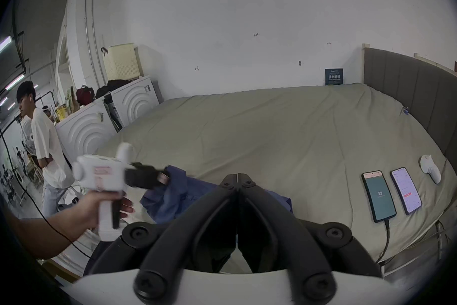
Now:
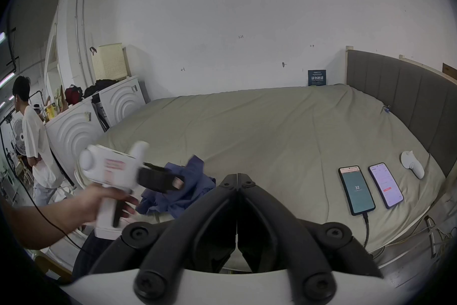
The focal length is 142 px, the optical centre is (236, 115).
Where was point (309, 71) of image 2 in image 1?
[326, 70]
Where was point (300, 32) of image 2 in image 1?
[316, 29]
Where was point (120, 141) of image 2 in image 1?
[133, 142]
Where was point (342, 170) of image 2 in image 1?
[365, 175]
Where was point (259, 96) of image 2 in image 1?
[276, 95]
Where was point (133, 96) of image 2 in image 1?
[146, 96]
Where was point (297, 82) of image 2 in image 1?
[313, 81]
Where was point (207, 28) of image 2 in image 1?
[220, 26]
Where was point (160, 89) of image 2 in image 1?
[174, 89]
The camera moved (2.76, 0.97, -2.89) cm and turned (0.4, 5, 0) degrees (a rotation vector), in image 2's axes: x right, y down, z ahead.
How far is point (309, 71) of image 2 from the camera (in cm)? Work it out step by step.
In image 1: (326, 70)
Lens distortion: too large to triangulate
Depth by eye ≈ 111.8 cm
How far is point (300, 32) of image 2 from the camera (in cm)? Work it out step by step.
In image 1: (316, 29)
Lens distortion: too large to triangulate
Depth by eye ≈ 98.6 cm
